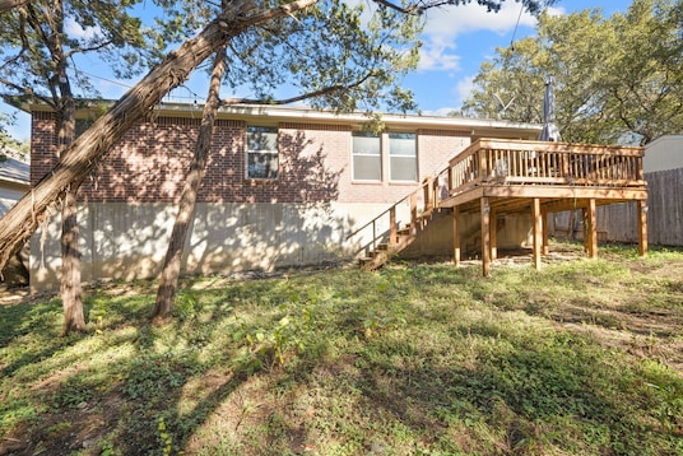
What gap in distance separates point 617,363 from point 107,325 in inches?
252

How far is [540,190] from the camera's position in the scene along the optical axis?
652 cm

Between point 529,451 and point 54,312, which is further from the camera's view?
point 54,312

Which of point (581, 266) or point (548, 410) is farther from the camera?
point (581, 266)

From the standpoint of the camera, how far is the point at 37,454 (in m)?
2.39

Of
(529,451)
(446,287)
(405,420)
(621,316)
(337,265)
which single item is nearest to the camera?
(529,451)

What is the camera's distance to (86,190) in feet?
29.6

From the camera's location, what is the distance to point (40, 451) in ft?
7.90

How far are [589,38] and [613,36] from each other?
109 cm

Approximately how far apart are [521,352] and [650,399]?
99cm

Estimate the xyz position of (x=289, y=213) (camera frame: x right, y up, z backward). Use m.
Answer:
(-1.47, 0.42, -9.90)

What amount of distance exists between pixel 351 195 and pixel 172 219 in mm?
5035

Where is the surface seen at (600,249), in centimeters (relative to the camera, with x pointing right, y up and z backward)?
(731, -60, -860)

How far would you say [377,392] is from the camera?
2674 mm

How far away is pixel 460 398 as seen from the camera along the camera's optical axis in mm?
2484

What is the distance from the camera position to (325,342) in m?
3.68

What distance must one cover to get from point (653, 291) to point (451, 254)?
5.60 m

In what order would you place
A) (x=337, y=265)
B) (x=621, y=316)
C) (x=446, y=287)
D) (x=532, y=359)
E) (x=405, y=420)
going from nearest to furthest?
(x=405, y=420) → (x=532, y=359) → (x=621, y=316) → (x=446, y=287) → (x=337, y=265)

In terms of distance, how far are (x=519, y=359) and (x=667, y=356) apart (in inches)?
53.6

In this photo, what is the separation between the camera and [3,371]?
3818 mm

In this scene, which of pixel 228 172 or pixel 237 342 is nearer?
pixel 237 342

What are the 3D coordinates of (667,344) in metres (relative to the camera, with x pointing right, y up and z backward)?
(3.27, -1.17, -2.99)

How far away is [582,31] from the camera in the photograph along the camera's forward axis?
17736 millimetres
